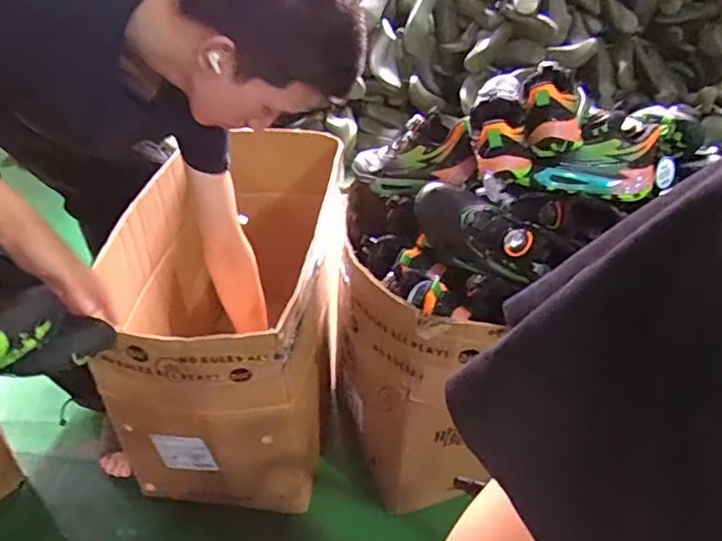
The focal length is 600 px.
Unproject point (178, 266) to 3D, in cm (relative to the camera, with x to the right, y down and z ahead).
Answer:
(-39.3, -0.9, 128.8)

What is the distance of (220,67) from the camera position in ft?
2.325

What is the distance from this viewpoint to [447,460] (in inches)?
39.64

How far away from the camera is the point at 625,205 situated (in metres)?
0.912

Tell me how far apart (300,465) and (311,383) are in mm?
161

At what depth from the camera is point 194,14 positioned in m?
0.706

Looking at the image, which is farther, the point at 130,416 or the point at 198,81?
the point at 130,416

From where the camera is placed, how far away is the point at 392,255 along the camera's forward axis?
0.979m

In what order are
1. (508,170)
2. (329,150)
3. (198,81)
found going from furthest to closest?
(329,150) > (508,170) > (198,81)

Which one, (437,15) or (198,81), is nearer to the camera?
(198,81)

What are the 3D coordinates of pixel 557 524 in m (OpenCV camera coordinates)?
(0.070, 0.091, 0.214)

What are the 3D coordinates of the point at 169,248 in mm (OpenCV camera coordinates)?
(-409, -46, 1273)

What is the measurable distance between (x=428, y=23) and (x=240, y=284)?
66.74 inches

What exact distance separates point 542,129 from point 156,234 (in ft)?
2.634

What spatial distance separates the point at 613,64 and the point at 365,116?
1.072 m

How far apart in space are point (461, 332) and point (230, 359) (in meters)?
0.337

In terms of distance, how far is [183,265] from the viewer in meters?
1.292

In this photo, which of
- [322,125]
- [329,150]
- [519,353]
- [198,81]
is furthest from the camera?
[322,125]

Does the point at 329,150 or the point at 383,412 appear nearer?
the point at 383,412

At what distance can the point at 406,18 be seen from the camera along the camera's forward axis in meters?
2.359

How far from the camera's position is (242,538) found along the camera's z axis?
3.675 ft

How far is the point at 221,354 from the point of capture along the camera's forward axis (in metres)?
0.866

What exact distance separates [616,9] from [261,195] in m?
1.818
